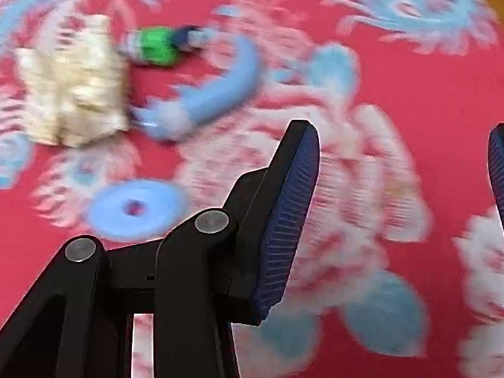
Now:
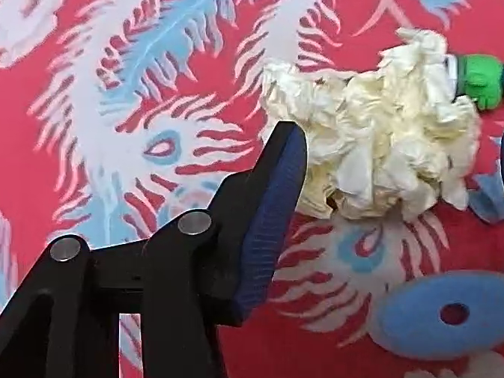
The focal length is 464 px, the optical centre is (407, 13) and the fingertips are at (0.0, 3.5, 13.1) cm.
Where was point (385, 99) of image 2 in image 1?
[69, 64]
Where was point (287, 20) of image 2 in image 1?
[51, 25]
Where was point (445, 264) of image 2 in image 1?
[138, 175]
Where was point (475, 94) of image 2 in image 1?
[149, 55]
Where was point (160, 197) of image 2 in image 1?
out of view
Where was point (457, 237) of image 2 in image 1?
[146, 156]
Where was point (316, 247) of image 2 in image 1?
[59, 171]
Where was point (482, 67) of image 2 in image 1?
[153, 35]
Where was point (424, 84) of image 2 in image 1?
[88, 50]
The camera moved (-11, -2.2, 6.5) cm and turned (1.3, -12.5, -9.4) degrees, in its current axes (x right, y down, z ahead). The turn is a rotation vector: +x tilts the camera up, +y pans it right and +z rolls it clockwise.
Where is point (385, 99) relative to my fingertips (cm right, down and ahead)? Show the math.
Match in image 1: (69, 64)
Lens distortion: too large to triangulate
Depth by eye ≈ 13.6 cm
Right of the camera = (x − centre x) × depth ÷ focal length = (385 − 407) × 13.6 ÷ 464 = -0.6 cm
Down from the camera = (y − centre y) × depth ÷ focal length = (99 − 13) × 13.6 ÷ 464 = 2.5 cm
Offset = (right, down, depth) − fingertips = (-0.6, 2.5, 13.6) − (0.0, 3.5, 13.1) = (-0.6, -1.0, 0.5) cm
Between the fingers? maybe
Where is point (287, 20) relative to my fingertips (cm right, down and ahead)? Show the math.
Match in image 1: (51, 25)
Lens distortion: too large to triangulate
Depth by eye ≈ 20.2 cm
Right of the camera = (x − centre x) × depth ÷ focal length = (287 − 407) × 20.2 ÷ 464 = -5.2 cm
Down from the camera = (y − centre y) × depth ÷ focal length = (20 − 13) × 20.2 ÷ 464 = 0.3 cm
Offset = (right, down, depth) − fingertips = (-5.2, 0.3, 20.2) − (0.0, 3.5, 13.1) = (-5.2, -3.2, 7.1) cm
Between the fingers? no
